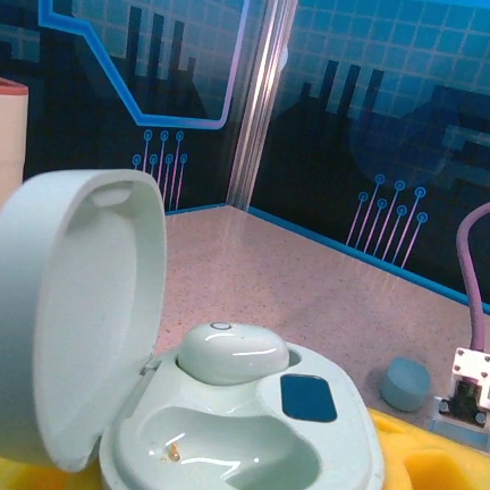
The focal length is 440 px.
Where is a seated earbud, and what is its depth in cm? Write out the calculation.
Pixel: (226, 351)
Opposite edges: (178, 353), (288, 353)
Span in pixels = 288 - 178 = 110 px
Physical span ≈ 2.1 cm
Depth = focal length × physical span / span in pixels = 440 × 2.1 / 110 = 8.4 cm
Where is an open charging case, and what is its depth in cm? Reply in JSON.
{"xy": [248, 454], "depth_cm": 6.2}
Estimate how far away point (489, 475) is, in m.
0.063
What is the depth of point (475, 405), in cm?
24.2
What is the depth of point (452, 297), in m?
0.731
